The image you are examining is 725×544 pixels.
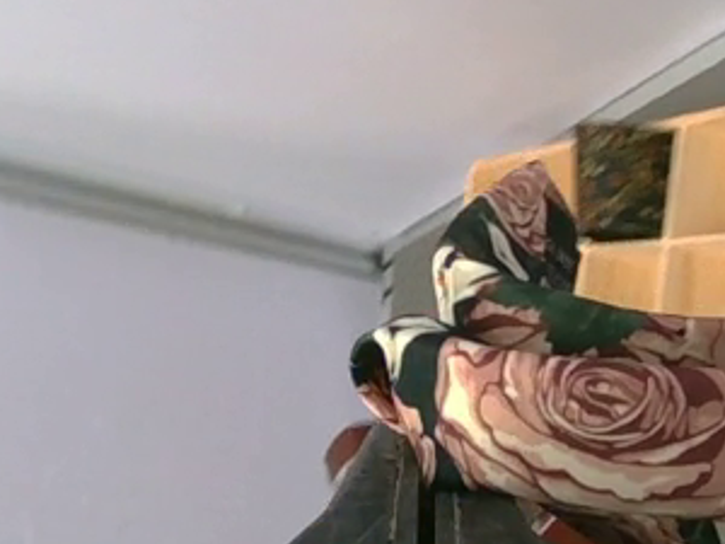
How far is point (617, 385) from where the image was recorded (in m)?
0.116

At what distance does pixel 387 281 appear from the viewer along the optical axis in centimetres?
105.9

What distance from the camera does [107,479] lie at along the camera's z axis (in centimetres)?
90.3

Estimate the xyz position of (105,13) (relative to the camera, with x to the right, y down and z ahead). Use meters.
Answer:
(-0.170, -0.173, 0.729)

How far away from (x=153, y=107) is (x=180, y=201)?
16.1 centimetres

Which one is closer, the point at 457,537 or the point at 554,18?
the point at 457,537

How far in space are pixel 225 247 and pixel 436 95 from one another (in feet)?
1.011

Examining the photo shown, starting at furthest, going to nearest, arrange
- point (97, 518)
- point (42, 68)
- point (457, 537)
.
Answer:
1. point (97, 518)
2. point (42, 68)
3. point (457, 537)

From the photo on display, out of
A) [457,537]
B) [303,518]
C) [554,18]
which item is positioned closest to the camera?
[457,537]

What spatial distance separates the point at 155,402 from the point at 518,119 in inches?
15.93

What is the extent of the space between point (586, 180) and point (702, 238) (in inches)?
3.45

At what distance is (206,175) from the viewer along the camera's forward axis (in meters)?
0.945

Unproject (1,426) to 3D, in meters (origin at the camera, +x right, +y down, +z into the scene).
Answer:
(-0.292, 0.127, 0.872)

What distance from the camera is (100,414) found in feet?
3.007

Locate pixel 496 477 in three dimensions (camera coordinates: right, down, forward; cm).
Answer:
(1.5, 2.3, 11.6)

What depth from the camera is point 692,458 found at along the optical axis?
11.7cm

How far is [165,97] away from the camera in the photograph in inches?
32.54

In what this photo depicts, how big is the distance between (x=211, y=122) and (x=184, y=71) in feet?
0.245

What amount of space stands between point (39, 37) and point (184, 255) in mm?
291

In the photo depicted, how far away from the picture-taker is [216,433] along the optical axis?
3.165 feet

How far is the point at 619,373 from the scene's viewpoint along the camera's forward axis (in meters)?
0.117

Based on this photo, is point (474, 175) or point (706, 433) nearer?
point (706, 433)
